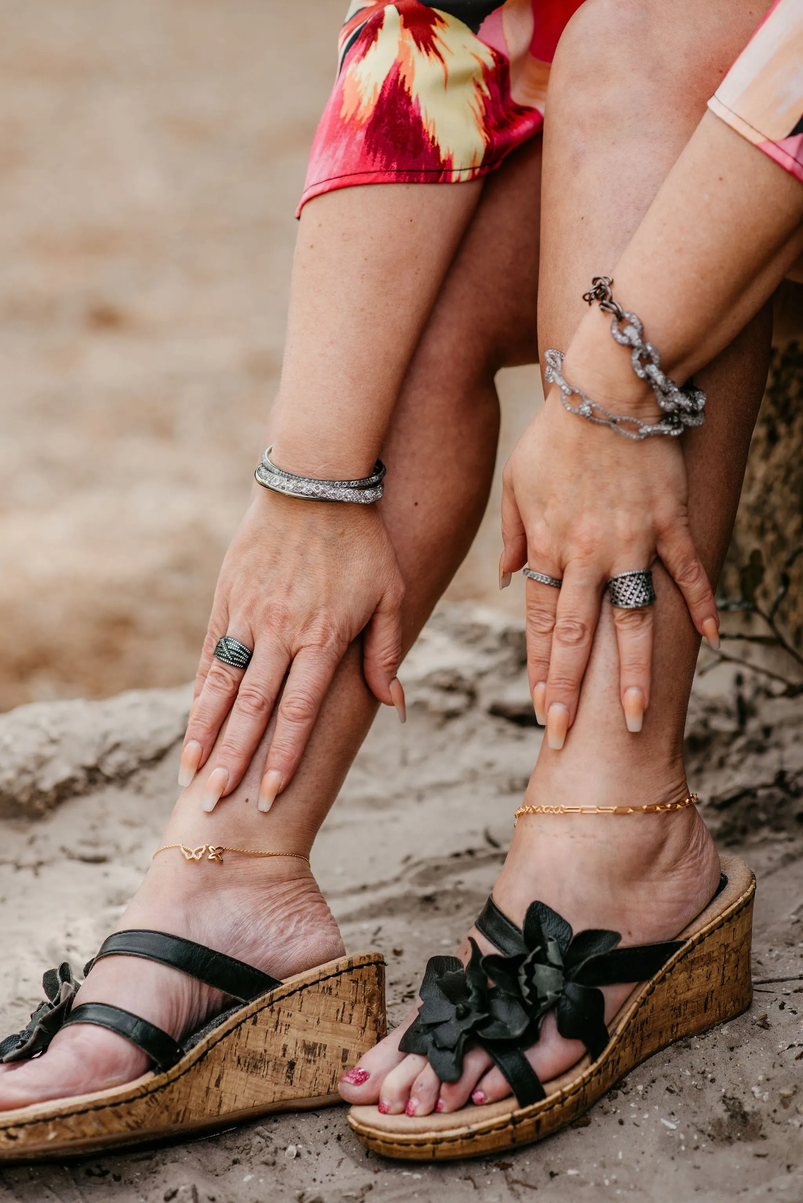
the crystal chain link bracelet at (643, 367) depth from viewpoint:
81.8 centimeters
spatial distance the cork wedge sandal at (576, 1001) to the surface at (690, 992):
8.1 centimeters
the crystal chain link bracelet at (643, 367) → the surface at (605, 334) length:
2.6 centimeters
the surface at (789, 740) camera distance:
120.6 centimeters
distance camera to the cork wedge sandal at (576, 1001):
81.4 centimeters
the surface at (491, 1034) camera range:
81.0 centimeters
